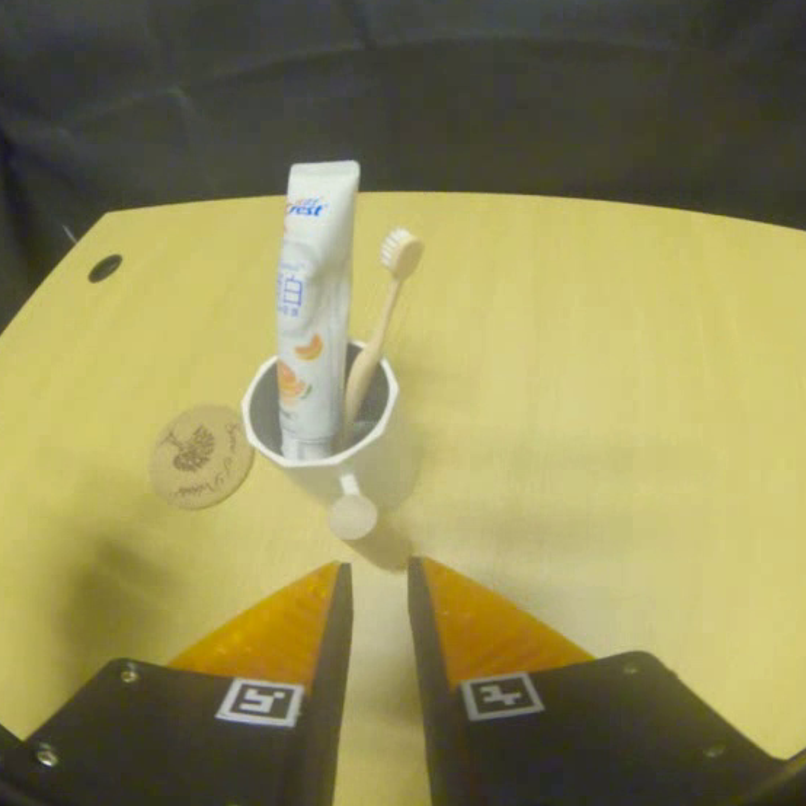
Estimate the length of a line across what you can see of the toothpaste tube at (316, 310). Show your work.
Real size ~ 2.9 cm
Edge pixels: (277, 310), (349, 310)
Size in the image = 349 - 277 = 72 px
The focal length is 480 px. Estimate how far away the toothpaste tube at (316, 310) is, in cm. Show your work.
Distance = focal length * real size / size in the image = 480 * 2.9 / 72 = 19.3 cm
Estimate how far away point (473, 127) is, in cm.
41.0
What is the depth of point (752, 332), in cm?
27.1
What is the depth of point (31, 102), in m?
0.547
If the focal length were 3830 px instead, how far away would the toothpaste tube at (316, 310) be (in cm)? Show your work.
Distance = focal length * real size / size in the image = 3830 * 2.9 / 72 = 154.3 cm
